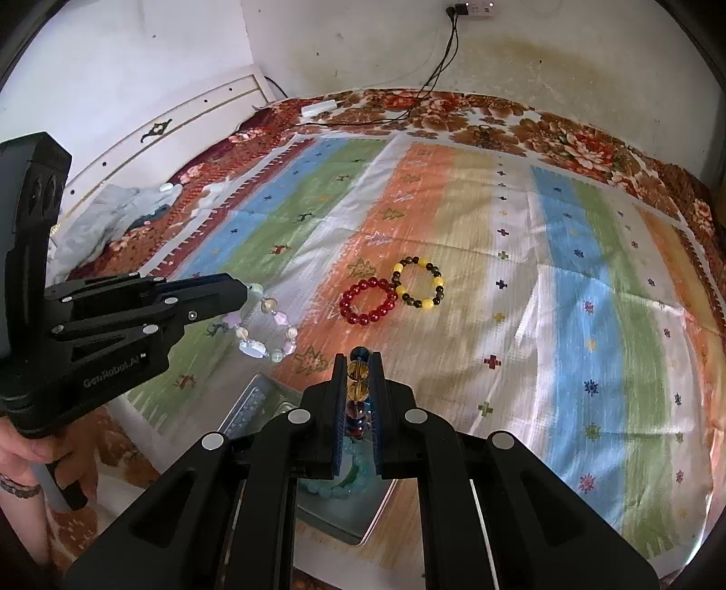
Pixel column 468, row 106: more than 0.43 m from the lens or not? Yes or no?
Yes.

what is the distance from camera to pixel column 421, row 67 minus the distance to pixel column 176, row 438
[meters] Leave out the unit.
0.510

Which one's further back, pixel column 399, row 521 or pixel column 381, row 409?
pixel column 399, row 521

